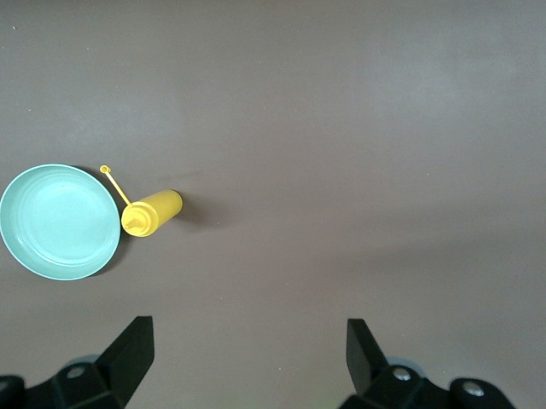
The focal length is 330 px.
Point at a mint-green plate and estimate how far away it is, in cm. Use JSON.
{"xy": [60, 216], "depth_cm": 56.3}
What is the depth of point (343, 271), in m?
0.597
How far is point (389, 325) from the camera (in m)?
0.617
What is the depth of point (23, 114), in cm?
53.9
